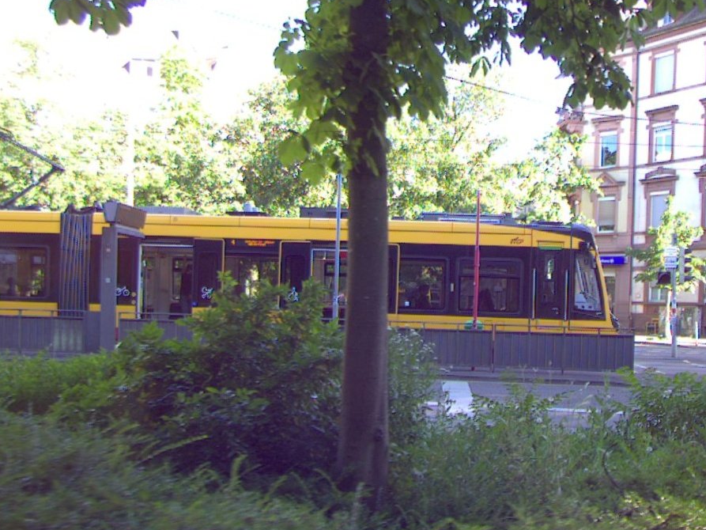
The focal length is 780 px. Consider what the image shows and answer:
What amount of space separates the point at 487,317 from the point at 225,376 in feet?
43.7

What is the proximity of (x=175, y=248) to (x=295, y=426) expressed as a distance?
16615mm

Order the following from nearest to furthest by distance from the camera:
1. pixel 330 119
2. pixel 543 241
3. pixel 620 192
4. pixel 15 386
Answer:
pixel 330 119 < pixel 15 386 < pixel 543 241 < pixel 620 192

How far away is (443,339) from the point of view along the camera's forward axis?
15.9 metres

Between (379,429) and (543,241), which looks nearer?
(379,429)

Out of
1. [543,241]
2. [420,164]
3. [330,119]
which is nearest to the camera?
[330,119]

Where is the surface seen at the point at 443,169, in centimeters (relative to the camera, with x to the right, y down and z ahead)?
(376, -375, 3220)

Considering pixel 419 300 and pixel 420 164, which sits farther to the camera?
pixel 420 164

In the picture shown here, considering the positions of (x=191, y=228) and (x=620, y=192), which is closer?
(x=191, y=228)

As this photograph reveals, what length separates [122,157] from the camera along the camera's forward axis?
4037 centimetres

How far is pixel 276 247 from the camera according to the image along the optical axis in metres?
18.3

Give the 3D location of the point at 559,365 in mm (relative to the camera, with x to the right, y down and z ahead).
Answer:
(4420, 2047, 16349)

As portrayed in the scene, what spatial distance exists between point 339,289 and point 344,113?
954mm

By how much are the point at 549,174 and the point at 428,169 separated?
10.6 m

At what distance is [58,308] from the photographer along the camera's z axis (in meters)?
19.0

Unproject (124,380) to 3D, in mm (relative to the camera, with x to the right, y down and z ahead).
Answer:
(-1464, 712, 5027)

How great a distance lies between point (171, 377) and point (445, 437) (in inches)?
76.6

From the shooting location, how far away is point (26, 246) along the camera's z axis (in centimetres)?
2165

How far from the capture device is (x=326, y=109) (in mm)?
4179

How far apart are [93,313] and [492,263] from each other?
28.9 ft

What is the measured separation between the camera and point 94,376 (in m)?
5.61

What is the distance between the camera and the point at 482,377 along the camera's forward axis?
14.9 m

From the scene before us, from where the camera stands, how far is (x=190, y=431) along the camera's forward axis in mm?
4639
